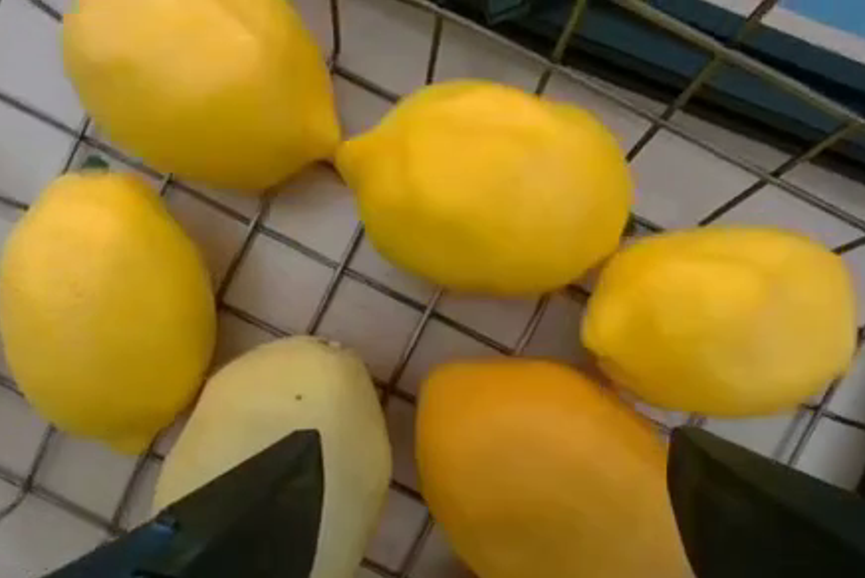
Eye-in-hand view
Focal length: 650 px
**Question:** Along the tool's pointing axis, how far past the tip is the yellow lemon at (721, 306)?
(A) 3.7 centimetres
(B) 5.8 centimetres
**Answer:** A

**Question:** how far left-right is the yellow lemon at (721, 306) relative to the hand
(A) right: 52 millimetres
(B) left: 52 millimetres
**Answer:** A

